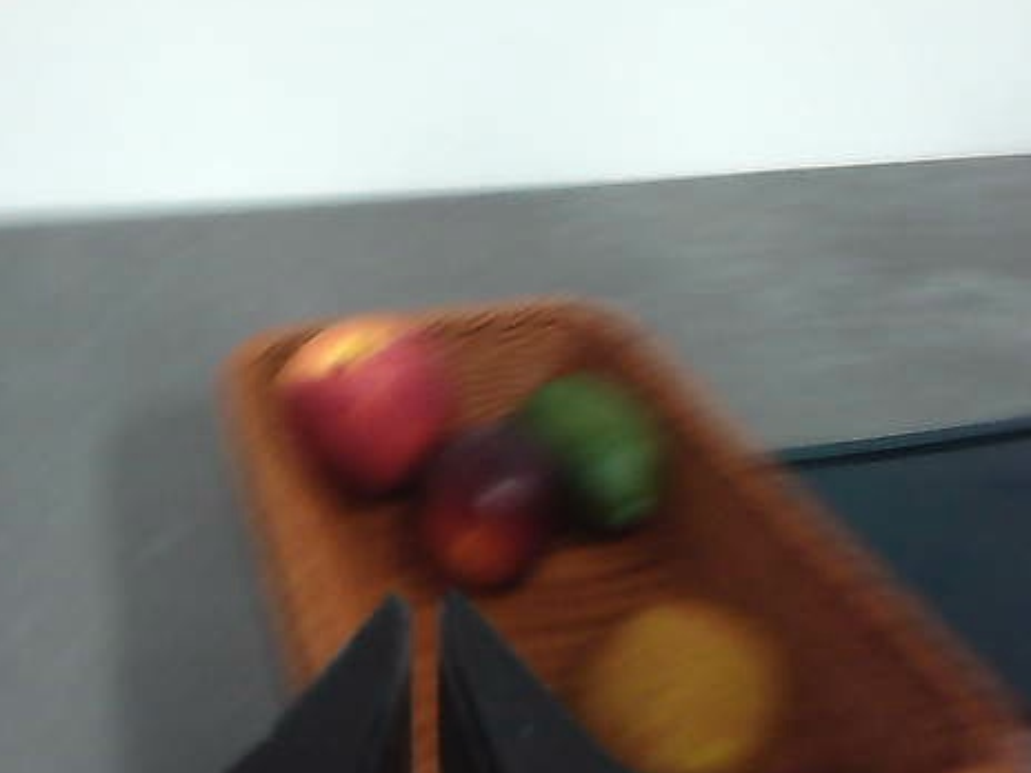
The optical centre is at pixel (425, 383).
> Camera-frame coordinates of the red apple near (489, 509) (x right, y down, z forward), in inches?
(0.9, 1.9, 14.8)
